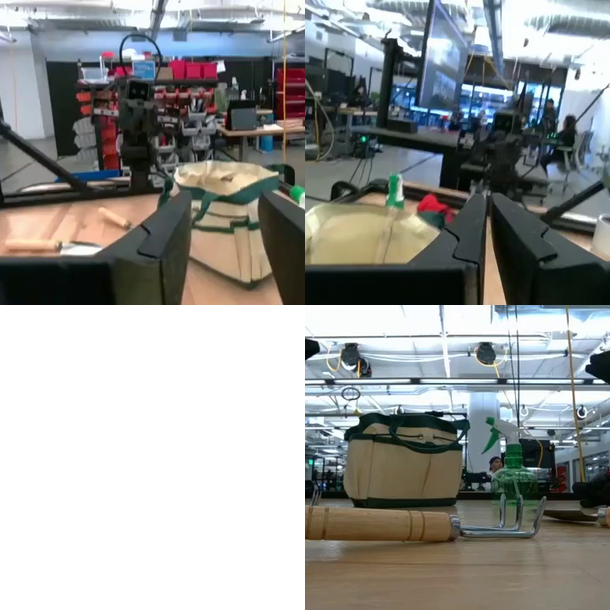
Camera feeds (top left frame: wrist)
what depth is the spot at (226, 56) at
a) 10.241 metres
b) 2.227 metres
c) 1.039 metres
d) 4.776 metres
d) 4.776 metres
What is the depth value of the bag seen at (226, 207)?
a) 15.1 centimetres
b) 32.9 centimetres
b) 32.9 centimetres
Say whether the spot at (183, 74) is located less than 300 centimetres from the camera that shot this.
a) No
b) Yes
b) Yes
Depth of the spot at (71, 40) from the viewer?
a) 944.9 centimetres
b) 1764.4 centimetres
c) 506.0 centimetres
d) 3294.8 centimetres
c) 506.0 centimetres
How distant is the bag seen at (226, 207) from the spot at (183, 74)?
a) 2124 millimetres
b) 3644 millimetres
a) 2124 millimetres
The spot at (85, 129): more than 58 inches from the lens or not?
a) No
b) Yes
b) Yes
